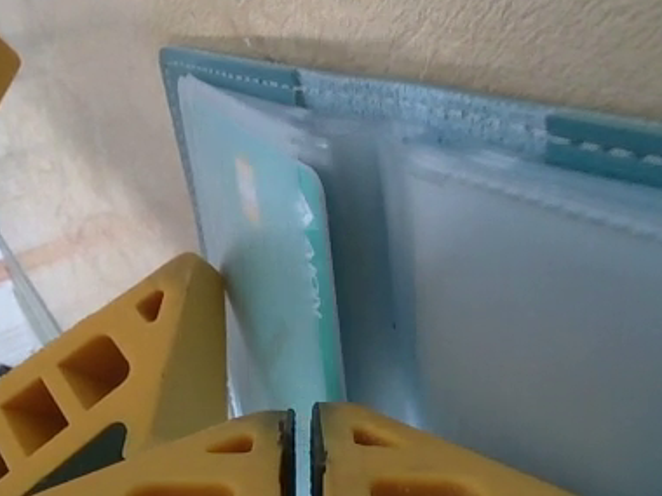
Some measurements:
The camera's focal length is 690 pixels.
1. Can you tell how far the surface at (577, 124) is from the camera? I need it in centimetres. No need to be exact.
Somewhere near 7 centimetres.
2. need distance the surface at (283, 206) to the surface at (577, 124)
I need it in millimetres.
Looks like 46 millimetres.
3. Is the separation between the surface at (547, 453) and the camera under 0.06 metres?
No.
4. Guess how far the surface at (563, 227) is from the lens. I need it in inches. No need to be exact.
Approximately 3 inches.
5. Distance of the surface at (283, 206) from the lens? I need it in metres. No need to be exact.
Estimated at 0.10 metres.
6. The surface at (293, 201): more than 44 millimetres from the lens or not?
Yes.
